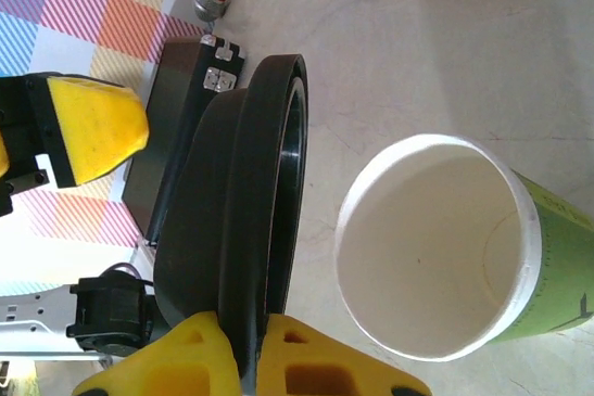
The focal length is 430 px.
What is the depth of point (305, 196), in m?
0.407
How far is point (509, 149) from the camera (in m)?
0.250
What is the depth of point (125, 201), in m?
0.714
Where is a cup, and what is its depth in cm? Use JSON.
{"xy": [508, 251], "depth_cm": 23.3}
